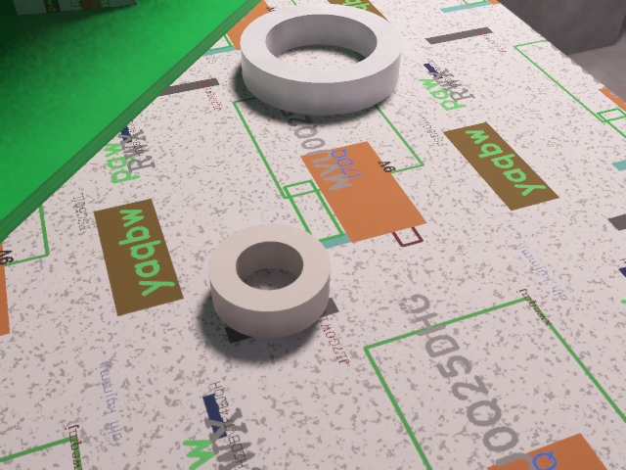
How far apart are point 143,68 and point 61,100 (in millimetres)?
60

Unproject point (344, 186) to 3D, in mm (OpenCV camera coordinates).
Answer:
(18, -28, 403)

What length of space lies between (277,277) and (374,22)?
233mm

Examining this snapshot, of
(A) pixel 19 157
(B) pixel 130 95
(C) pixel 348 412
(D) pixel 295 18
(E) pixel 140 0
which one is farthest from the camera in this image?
(E) pixel 140 0

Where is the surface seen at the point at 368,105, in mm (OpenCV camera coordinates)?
(36, -85, 460)

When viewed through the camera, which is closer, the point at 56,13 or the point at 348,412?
the point at 348,412

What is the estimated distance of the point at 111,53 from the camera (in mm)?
488

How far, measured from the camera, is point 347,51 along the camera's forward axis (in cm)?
51.5

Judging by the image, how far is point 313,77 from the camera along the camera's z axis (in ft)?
1.451

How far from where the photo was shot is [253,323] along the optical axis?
31.7cm

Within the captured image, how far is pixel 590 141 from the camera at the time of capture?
43.5 centimetres

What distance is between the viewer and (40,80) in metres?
0.462

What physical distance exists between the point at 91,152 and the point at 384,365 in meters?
0.222

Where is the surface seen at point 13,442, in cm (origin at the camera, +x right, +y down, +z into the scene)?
(-12.1, 8.3, 28.4)

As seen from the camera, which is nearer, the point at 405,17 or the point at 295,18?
the point at 295,18

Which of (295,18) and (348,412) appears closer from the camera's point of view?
(348,412)

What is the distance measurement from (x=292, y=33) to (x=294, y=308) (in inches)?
10.44

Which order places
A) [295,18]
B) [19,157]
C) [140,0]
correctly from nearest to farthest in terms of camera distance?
1. [19,157]
2. [295,18]
3. [140,0]

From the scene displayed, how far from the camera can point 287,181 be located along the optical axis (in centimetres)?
40.5

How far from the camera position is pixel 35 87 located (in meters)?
0.456

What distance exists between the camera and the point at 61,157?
0.403 metres

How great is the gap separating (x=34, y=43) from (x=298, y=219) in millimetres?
255

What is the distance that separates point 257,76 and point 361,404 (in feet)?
0.795
